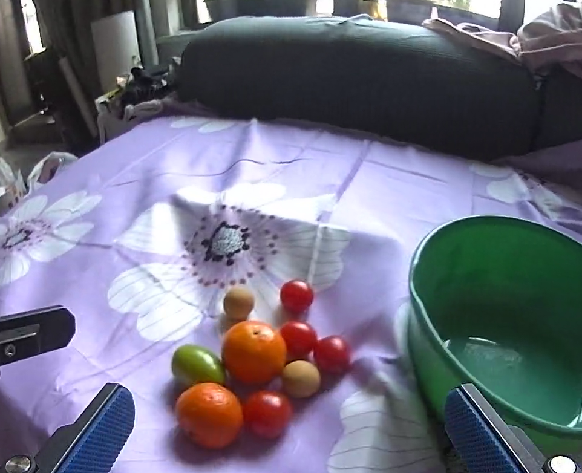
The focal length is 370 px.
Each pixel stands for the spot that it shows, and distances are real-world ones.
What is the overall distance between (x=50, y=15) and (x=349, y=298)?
1759 mm

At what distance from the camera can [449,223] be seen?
0.899 ft

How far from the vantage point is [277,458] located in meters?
0.196

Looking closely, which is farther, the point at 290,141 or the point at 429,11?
the point at 429,11

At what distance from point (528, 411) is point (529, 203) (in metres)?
0.301

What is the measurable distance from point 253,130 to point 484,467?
23.56 inches

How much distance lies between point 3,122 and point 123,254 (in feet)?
8.460

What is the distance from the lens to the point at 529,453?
6.4 cm

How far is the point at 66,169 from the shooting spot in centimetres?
58.0

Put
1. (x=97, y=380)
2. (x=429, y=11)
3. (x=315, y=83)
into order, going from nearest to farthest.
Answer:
(x=97, y=380) < (x=315, y=83) < (x=429, y=11)

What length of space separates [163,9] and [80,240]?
125.8cm

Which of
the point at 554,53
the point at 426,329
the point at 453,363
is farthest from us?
the point at 554,53

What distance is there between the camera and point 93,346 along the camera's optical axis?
252mm

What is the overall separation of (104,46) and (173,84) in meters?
0.545

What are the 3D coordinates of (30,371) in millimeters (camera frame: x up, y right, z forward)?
(-95, -195, 215)

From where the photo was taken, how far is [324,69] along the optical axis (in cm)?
66.0

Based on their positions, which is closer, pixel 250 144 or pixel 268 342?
pixel 268 342

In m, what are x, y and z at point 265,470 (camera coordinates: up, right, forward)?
(-0.136, -0.015, 0.188)

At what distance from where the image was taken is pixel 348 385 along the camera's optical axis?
0.777ft

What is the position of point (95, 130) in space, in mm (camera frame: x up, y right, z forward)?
(476, -829, 1406)

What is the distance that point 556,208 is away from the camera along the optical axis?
0.428 m

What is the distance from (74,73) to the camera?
49.69 inches

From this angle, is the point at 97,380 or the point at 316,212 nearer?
the point at 97,380
